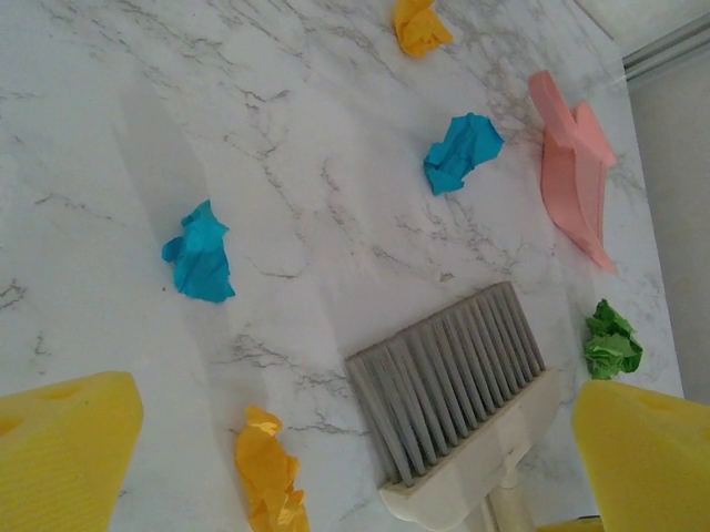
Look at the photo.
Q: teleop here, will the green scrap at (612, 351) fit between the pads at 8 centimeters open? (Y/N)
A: Y
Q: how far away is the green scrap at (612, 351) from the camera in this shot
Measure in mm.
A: Roughly 358 millimeters
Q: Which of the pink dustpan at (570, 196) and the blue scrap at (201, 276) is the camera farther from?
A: The pink dustpan
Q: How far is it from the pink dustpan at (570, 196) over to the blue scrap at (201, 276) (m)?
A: Roughly 0.318 meters
